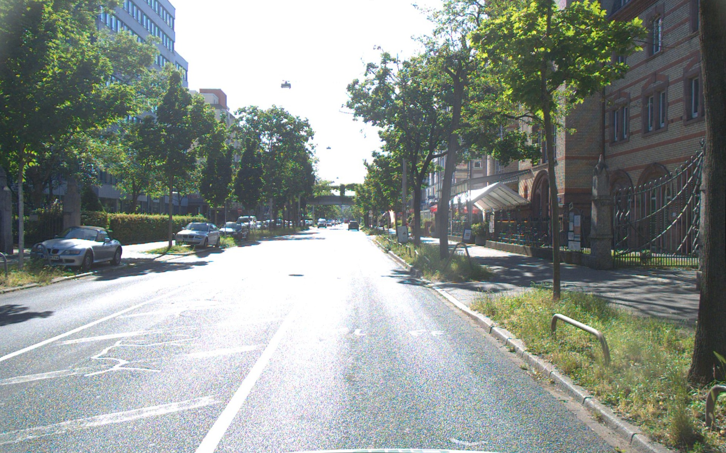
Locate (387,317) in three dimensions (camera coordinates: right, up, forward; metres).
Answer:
(0.31, -1.47, 9.93)

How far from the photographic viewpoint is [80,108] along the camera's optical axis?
16.4 meters

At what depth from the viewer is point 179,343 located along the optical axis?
7.55 meters

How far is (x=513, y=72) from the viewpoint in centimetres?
1023

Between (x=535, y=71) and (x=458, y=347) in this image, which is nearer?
(x=458, y=347)

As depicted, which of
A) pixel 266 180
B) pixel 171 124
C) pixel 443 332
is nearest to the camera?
pixel 443 332

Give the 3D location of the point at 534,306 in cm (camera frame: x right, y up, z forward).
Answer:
(241, -116, 892)

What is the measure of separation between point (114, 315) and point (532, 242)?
58.5 feet

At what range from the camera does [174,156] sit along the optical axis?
29266 millimetres

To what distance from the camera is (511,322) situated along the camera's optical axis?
29.1ft

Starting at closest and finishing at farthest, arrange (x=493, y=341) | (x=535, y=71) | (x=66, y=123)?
(x=493, y=341), (x=535, y=71), (x=66, y=123)

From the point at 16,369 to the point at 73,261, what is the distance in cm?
1370

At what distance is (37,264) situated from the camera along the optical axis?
1776 cm

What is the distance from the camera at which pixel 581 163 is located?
31.6 m

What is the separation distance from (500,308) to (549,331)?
246 centimetres

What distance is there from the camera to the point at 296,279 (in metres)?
16.5

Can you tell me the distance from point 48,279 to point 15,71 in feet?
17.3

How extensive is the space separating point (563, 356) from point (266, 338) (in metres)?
3.79

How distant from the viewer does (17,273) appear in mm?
15911

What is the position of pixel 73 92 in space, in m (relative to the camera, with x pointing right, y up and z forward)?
(-8.17, 3.45, 16.89)

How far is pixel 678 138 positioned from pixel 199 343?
22.7m

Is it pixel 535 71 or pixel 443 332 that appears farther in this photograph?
pixel 535 71

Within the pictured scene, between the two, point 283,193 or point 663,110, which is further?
point 283,193
